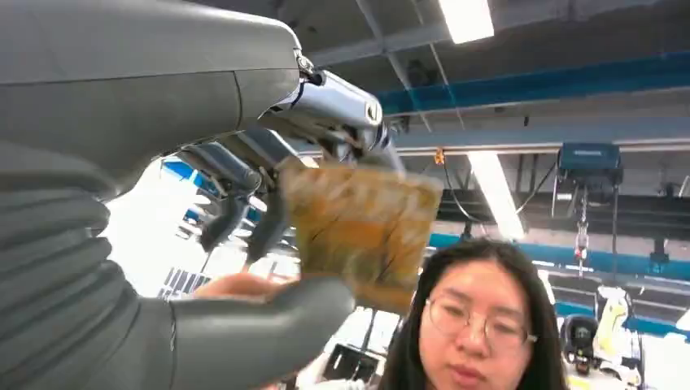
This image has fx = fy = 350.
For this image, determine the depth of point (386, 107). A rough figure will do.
~2.67 m.
